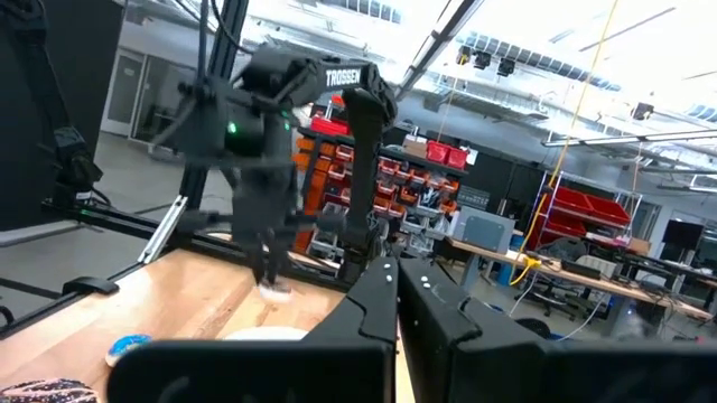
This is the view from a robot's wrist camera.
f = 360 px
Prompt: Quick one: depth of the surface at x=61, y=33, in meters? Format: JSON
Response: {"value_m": 2.078}

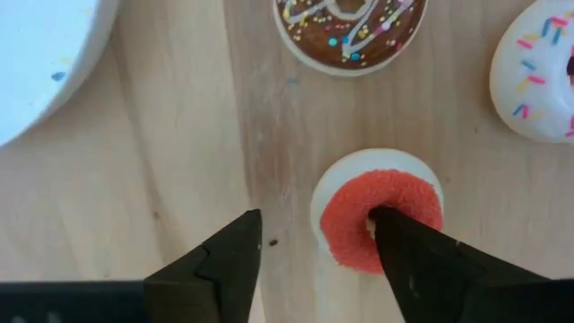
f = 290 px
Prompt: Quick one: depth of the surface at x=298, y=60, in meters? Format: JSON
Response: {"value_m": 0.112}

